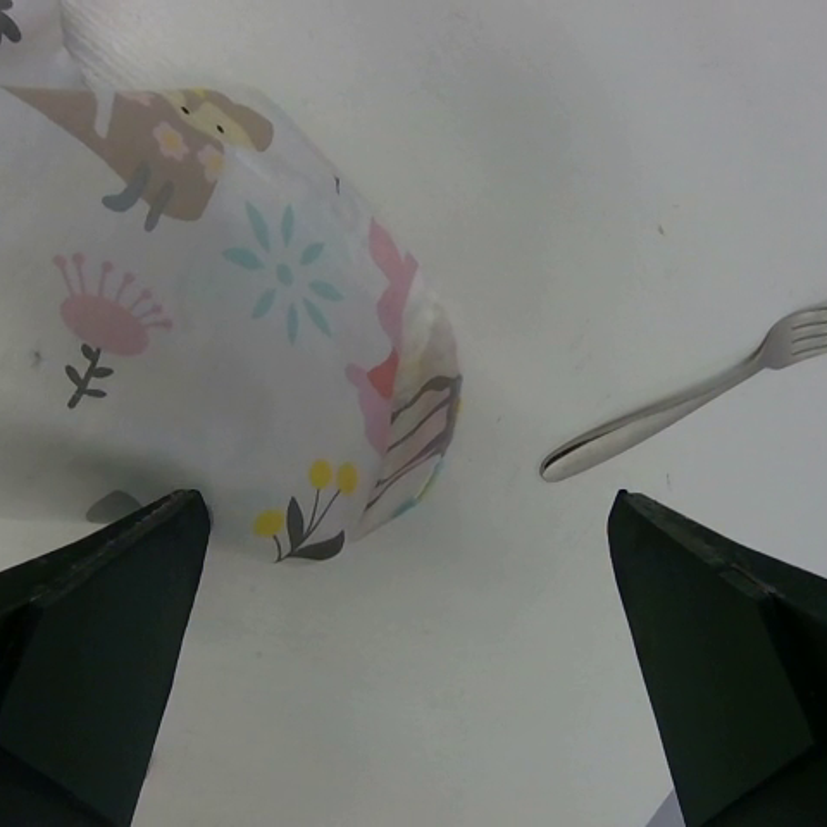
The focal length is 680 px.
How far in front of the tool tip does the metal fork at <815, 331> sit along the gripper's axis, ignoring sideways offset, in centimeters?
Around 17.3cm.
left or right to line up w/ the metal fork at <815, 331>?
Right.
